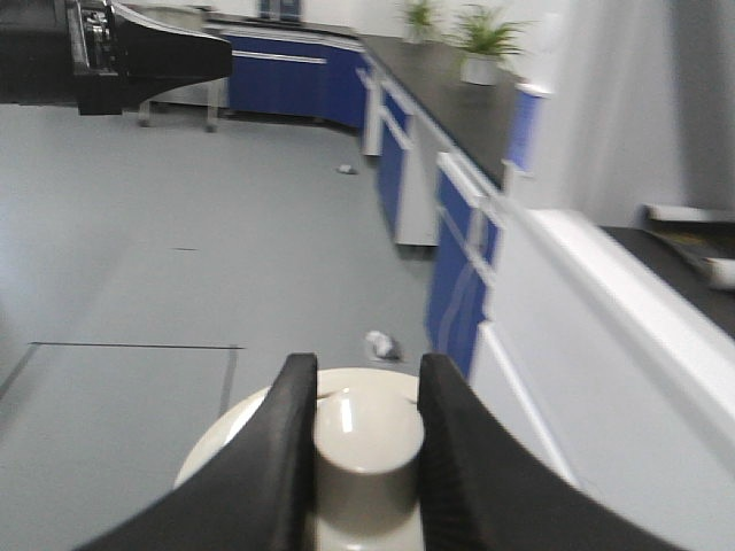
**How far is the small crumpled scrap located at (381, 344) from me, looking through this camera? A rough figure will do.**
That's 191 centimetres.

**Can you estimate how far the small crumpled scrap located at (381, 344) is from point (575, 107)? A rough figure will do.**
roughly 132 centimetres

**Can you tell how far point (575, 107) is from the camera? A rough figure will do.**
About 70 centimetres.

